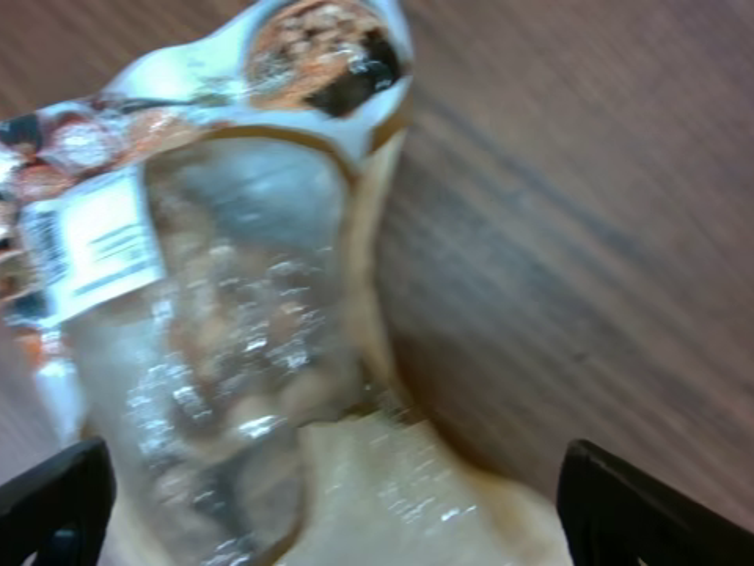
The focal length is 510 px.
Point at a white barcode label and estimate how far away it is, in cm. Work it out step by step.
Position in the image: (88, 228)
Endpoints: (77, 187), (115, 295)
Apparent span = √((115 − 77)² + (295 − 187)²) = 114 px
True span ≈ 3.4 cm
Depth = focal length × true span / apparent span = 510 × 3.4 / 114 = 15.2 cm
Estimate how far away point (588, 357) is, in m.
0.17
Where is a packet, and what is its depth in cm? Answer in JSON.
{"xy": [165, 205], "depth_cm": 13.9}
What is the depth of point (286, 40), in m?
0.13
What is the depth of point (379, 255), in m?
0.17
